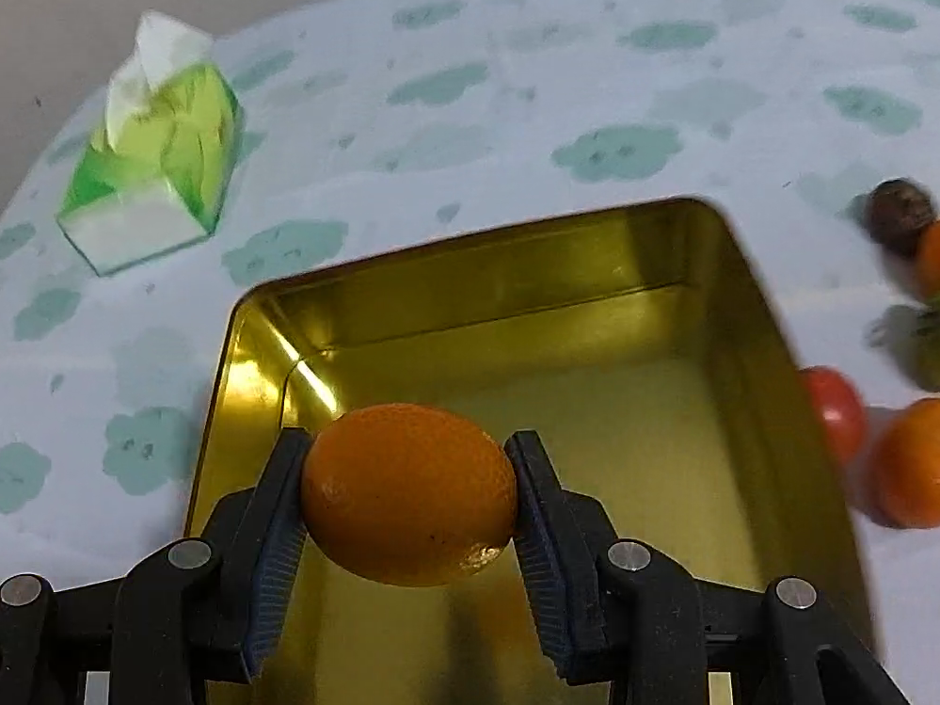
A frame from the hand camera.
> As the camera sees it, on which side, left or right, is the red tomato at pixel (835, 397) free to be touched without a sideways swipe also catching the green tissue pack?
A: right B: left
A
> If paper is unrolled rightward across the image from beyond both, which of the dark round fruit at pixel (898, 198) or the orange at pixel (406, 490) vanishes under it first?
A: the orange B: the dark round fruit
A
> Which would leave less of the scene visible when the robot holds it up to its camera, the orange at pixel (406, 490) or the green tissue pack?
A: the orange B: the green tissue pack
B
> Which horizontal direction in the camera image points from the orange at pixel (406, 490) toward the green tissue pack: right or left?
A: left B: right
A
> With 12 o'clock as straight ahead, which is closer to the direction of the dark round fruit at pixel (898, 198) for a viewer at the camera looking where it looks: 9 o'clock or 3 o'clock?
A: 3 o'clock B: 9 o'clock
A
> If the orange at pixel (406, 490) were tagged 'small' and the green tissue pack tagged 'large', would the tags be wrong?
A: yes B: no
B
